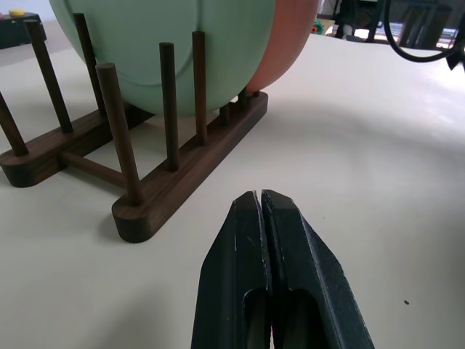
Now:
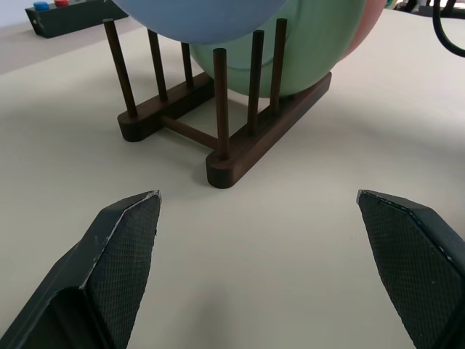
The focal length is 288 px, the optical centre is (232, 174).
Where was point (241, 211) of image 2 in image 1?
[159, 273]
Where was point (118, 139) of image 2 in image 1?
[3, 185]
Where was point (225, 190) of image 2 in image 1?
[141, 243]
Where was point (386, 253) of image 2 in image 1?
on the gripper
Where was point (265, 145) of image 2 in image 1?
[193, 181]
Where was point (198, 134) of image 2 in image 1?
[108, 173]
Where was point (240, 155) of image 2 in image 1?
[159, 198]
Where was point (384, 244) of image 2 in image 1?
on the gripper
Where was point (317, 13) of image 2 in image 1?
[239, 25]
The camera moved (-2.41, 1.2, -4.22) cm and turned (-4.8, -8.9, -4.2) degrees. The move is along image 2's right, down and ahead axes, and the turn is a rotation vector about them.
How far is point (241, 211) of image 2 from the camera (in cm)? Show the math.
Match in image 1: (159, 273)
Lens distortion: small
Without the rotation = (159, 273) rotated by (4.8, 8.9, 4.2) degrees = (201, 241)
Disparity in x = 201 - 241 = -40 px
Pixels from centre = 201 - 232 = -31 px
Depth = (focal length * move right - pixels from centre * move ahead) / disparity = (288 * (-2.41) - (-31) * (-4.22)) / (-40) = (-694.08 - 130.82) / (-40) = -824.9 / (-40) = 20.6 cm
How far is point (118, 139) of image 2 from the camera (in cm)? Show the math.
Match in image 1: (3, 185)
Lens distortion: too large to triangulate
Depth by eye ~ 26.6 cm
